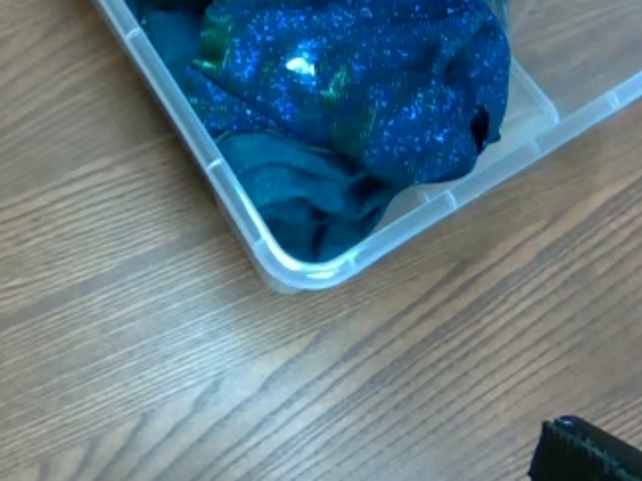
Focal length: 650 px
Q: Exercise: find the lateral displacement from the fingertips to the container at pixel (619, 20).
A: right 22.4 cm
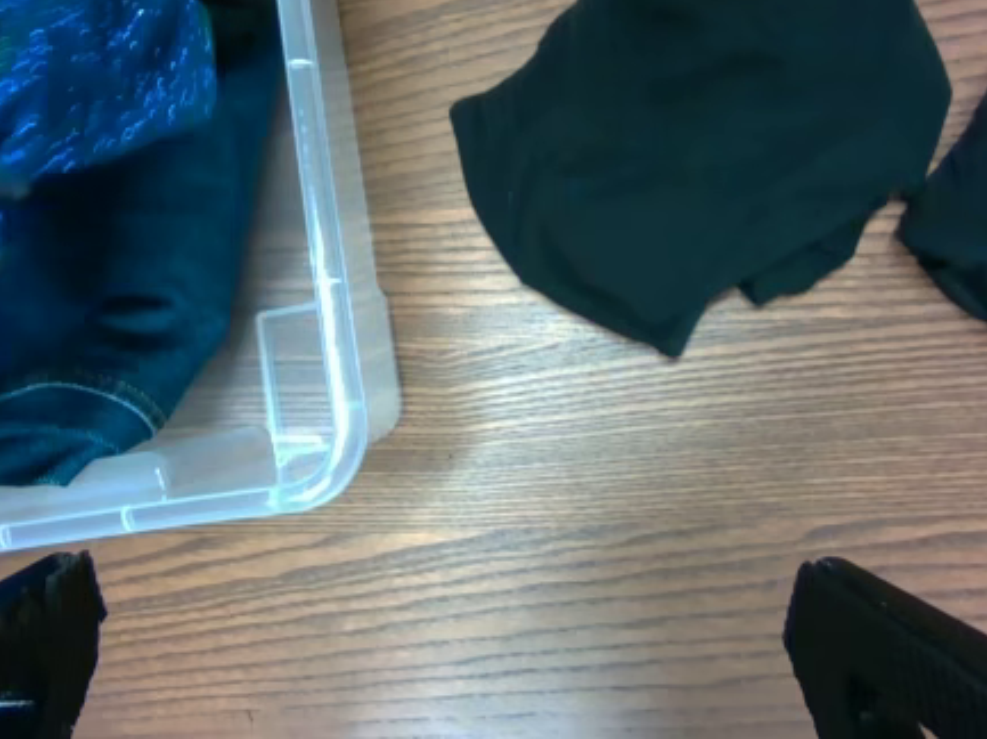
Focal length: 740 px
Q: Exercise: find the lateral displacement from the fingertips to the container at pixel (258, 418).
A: left 9.8 cm
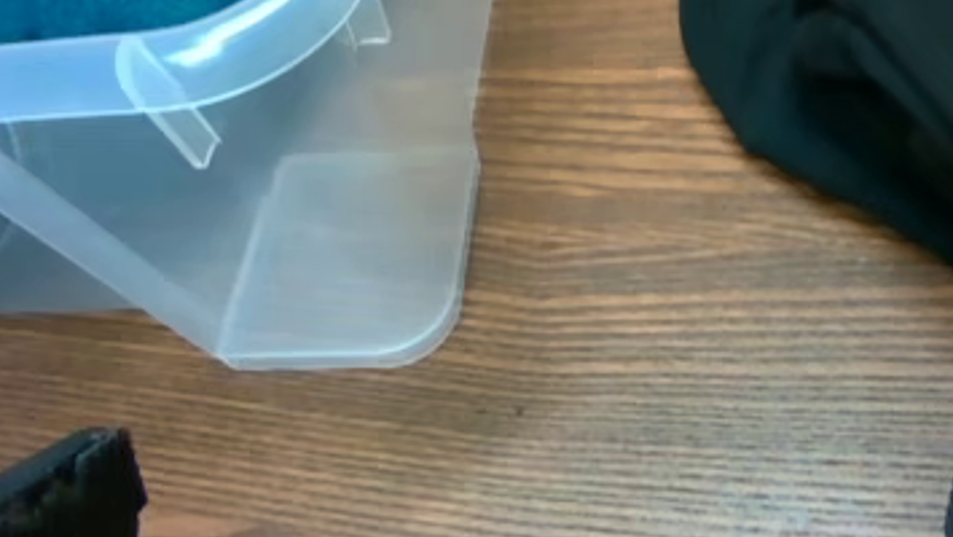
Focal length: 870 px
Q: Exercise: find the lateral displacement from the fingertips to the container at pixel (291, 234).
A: left 6.2 cm
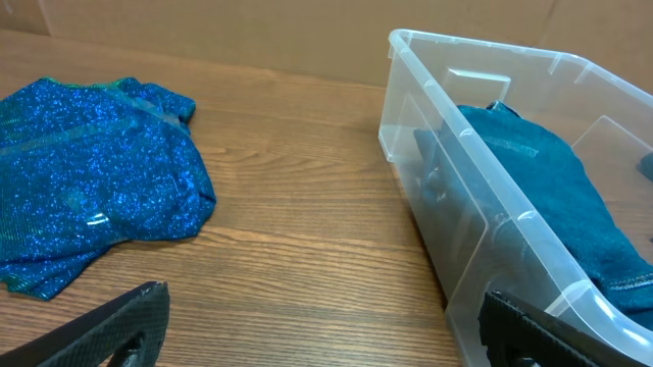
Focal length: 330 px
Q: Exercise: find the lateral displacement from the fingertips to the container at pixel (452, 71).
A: right 16.2 cm
